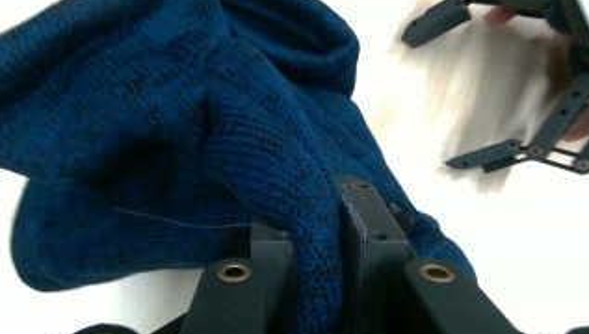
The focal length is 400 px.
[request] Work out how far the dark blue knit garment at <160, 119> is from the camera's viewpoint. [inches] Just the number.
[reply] 3.8
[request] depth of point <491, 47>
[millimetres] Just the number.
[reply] 291
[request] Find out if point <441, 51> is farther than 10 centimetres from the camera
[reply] yes
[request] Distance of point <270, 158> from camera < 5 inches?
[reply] yes
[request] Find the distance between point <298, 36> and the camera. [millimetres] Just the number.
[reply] 172
